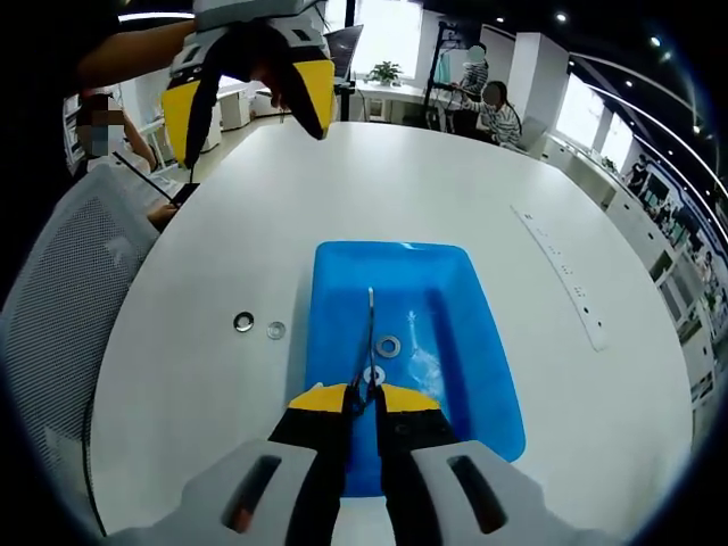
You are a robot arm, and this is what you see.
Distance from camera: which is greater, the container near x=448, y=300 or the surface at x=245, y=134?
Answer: The surface at x=245, y=134, I'd say.
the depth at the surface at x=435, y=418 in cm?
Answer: 7.3 centimeters from the camera.
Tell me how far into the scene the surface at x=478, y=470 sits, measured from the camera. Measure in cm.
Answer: 4.4 centimeters from the camera.
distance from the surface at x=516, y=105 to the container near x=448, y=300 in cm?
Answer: Just about 422.8 centimeters.
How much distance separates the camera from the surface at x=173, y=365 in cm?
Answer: The depth is 14.9 centimeters.
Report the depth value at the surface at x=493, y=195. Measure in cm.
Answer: Around 38.5 centimeters.
